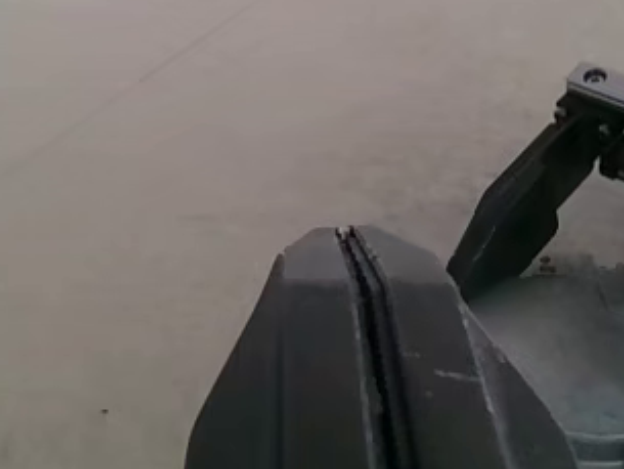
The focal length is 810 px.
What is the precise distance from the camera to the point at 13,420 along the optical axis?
232 millimetres

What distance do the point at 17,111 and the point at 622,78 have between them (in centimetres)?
27.9

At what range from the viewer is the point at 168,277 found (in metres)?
0.285

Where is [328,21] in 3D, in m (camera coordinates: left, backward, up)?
(-0.009, -0.462, 0.123)

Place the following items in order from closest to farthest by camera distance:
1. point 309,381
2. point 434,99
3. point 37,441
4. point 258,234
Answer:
point 309,381 < point 37,441 < point 258,234 < point 434,99

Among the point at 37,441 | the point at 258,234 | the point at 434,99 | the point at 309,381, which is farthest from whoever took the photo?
the point at 434,99

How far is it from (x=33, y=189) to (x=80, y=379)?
0.375 ft

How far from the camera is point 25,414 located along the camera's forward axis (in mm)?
234

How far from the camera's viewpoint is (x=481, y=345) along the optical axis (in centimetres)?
7.4

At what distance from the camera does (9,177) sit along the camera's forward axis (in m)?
0.339

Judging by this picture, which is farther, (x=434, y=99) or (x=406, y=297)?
(x=434, y=99)

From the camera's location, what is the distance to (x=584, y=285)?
9.31 inches

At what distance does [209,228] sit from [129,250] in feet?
0.102

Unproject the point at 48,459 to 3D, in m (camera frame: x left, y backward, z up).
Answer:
(0.072, -0.221, -0.062)

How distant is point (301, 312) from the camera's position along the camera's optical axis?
76mm

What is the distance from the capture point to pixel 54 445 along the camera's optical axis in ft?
0.739

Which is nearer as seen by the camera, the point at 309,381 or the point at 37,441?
the point at 309,381

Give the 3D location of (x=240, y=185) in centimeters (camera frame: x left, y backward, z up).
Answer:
(3.0, -33.0, 2.0)

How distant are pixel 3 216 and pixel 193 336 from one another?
10.8cm

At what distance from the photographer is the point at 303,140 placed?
0.358 metres

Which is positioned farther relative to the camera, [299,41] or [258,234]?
[299,41]

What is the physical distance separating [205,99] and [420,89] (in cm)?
10.5

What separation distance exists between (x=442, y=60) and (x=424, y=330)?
365 mm
